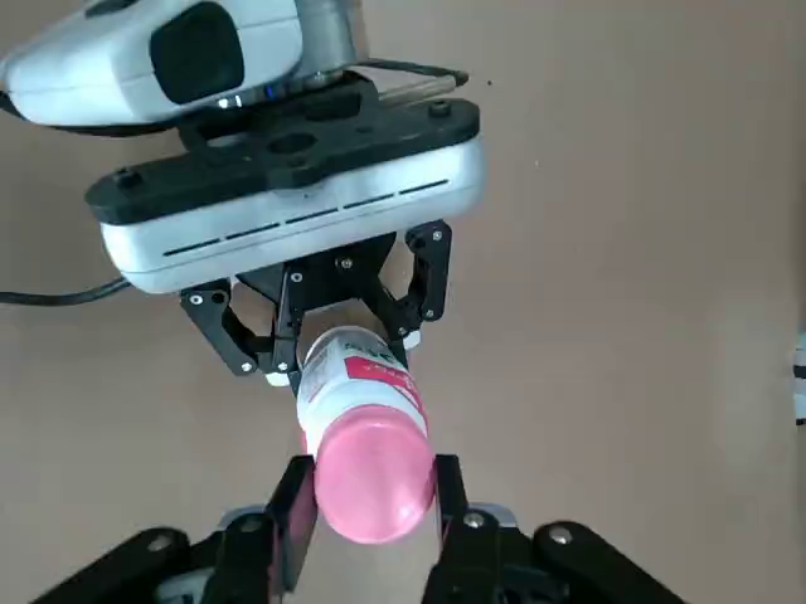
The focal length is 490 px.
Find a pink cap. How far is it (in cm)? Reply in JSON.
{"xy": [368, 471], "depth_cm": 14.4}
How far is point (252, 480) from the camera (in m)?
0.339
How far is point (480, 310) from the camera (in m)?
0.361
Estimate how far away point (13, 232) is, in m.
0.312
